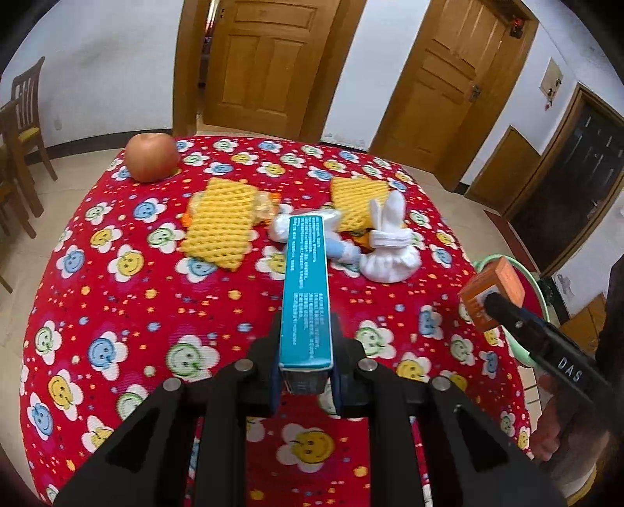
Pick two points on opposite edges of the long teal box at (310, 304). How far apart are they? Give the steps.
True span: about 1.9 cm
Edge pixels: (282, 304), (329, 304)
Span in pixels = 329 - 282 = 47 px
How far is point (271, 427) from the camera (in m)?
0.130
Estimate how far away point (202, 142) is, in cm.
33.0
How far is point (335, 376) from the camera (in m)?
0.076
